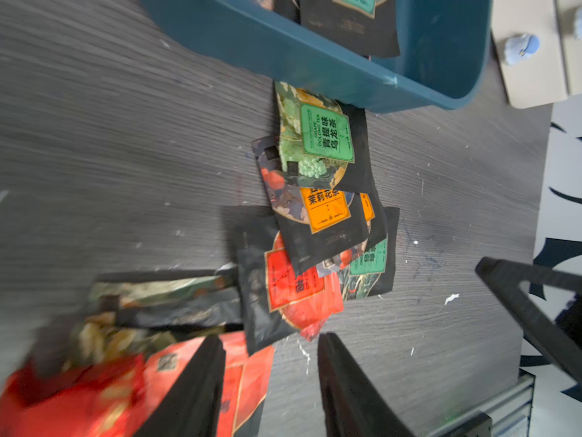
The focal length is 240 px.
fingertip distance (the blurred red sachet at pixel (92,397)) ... 71 mm
